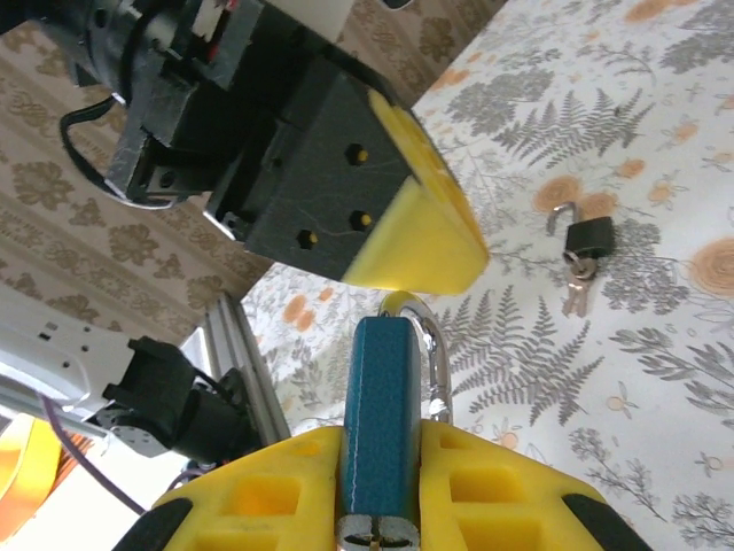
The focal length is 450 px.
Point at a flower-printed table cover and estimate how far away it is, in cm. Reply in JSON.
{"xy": [592, 103], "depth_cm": 41.5}
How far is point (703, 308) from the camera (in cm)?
25.2
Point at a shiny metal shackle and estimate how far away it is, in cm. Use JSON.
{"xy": [401, 303], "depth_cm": 12.8}
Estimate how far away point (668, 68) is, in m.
0.377
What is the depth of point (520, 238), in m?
0.377
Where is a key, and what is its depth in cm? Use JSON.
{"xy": [582, 270], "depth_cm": 31.3}
